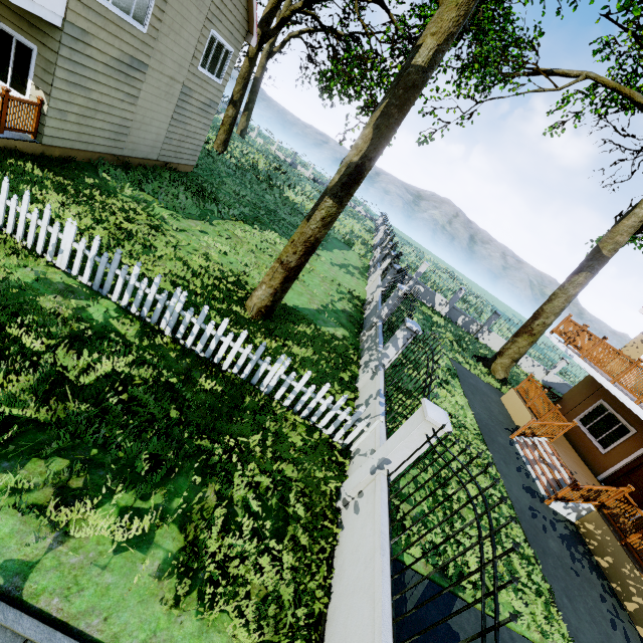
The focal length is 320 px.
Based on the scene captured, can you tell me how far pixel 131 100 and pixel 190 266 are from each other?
21.6 feet

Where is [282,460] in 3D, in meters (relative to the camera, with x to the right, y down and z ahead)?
(-0.66, 2.38, 5.49)

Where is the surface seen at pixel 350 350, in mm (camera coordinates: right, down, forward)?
(937, 937, 10516)

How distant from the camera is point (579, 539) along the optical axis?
9.33m

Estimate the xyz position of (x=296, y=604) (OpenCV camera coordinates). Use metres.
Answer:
(-0.31, 3.61, 4.11)

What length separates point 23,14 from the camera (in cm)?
761

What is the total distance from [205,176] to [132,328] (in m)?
14.0

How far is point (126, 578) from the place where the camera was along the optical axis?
3.42m

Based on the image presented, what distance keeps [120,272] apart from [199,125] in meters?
11.8

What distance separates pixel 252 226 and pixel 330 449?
11.2m

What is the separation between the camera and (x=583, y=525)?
9.68 m

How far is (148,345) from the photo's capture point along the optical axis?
581 cm

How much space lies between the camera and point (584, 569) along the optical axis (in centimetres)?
826

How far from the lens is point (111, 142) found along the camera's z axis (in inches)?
421

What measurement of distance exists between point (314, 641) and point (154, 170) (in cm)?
1540

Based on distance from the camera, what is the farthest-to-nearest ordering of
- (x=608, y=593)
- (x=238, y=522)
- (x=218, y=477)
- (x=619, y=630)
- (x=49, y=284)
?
(x=608, y=593) → (x=619, y=630) → (x=49, y=284) → (x=218, y=477) → (x=238, y=522)

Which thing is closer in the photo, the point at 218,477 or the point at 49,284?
the point at 218,477

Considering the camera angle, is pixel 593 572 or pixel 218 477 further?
pixel 593 572

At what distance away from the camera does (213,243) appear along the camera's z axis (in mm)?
10531

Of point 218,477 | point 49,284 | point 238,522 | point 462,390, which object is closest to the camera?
point 238,522

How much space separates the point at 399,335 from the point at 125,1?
1136 centimetres

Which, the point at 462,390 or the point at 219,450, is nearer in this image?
the point at 219,450

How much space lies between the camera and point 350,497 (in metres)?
5.36
